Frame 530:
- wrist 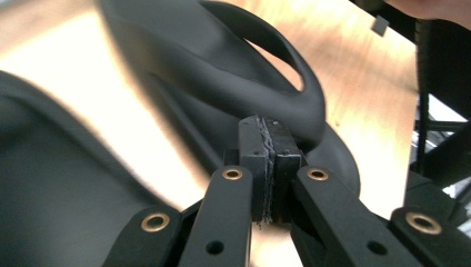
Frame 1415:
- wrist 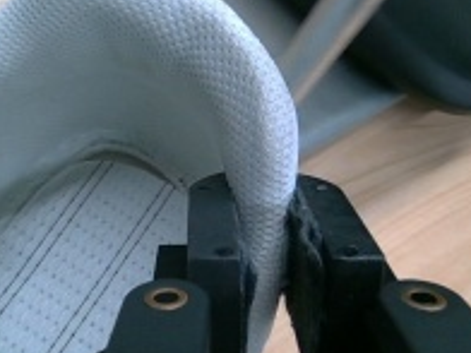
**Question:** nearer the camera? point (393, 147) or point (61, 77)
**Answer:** point (61, 77)

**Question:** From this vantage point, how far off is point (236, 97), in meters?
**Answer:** 0.096

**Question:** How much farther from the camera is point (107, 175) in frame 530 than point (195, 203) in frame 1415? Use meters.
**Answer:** 0.062

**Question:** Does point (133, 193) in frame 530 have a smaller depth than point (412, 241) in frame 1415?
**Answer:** yes

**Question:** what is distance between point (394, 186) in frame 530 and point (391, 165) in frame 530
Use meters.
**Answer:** 0.022

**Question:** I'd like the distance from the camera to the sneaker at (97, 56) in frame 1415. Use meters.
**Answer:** 0.112

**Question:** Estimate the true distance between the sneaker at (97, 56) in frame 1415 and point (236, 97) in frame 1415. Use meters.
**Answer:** 0.036

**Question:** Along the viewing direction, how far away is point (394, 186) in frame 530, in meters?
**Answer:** 0.226

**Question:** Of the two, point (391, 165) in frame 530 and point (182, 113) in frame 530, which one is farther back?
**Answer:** point (391, 165) in frame 530

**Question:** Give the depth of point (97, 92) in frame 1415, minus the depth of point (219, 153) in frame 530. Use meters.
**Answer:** -0.047

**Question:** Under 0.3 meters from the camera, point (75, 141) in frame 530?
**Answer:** yes

